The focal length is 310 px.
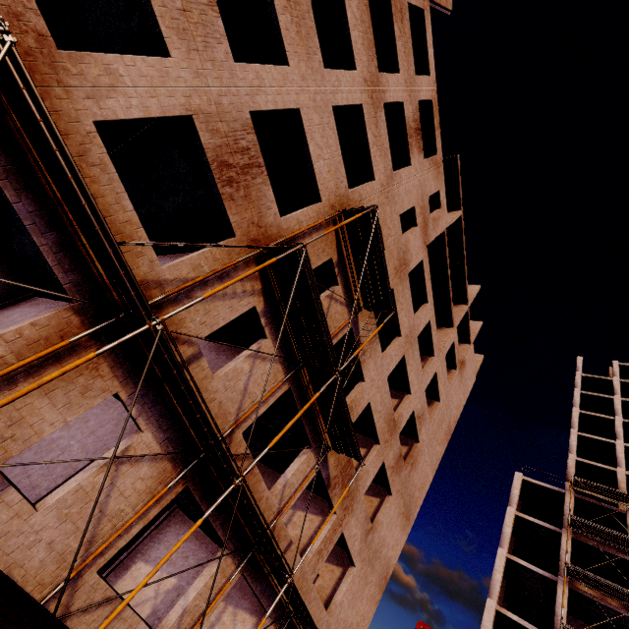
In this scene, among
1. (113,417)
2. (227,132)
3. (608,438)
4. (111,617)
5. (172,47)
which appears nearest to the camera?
(111,617)

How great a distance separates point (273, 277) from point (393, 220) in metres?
8.34

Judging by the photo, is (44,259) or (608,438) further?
(608,438)

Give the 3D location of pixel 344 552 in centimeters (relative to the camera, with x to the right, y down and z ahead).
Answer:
(152, 1211, 1598)

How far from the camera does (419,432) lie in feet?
65.3

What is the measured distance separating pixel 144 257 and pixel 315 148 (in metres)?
6.93

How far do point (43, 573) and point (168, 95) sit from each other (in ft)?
32.2

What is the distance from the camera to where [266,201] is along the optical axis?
30.2ft

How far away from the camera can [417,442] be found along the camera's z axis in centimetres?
2022

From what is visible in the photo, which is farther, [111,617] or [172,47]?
[172,47]

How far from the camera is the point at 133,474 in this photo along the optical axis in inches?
271

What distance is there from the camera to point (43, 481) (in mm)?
8383

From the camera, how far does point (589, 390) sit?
152 ft

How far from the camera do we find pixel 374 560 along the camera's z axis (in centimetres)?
1638

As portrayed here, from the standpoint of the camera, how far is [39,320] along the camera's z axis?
5516 mm

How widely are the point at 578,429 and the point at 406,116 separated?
47628 mm

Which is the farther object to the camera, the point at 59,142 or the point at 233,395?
the point at 233,395

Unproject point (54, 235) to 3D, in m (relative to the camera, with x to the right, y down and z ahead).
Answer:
(-4.62, -1.41, 5.59)

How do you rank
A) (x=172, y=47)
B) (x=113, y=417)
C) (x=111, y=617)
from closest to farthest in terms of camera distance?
(x=111, y=617) → (x=172, y=47) → (x=113, y=417)

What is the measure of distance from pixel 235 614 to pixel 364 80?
20834mm

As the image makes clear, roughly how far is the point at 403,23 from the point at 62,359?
1899 centimetres

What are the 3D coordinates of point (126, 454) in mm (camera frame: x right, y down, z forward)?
(-4044, 3009, 6758)

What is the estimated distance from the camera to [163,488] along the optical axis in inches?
285
